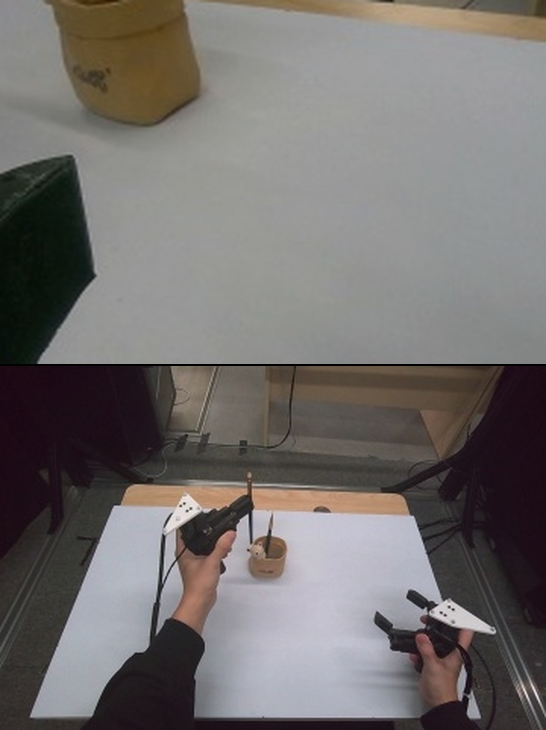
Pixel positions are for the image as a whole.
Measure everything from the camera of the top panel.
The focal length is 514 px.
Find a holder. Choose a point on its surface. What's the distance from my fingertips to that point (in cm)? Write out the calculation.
Where the fingertips would meet: pixel (345, 215), depth: about 11.2 cm
Holder: pixel (128, 48), depth: about 28.9 cm
Forward = object depth - fingertip depth = 28.9 - 11.2 = 17.7 cm
Right of the fingertips: about -10.9 cm
Down from the fingertips: about -8.4 cm
Total distance = sqrt(forward^2 + right^2 + down^2) = sqrt(17.7^2 + (-10.9)^2 + (-8.4)^2) = 22.4 cm
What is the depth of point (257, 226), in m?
0.23
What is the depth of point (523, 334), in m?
0.17
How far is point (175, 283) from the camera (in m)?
0.21
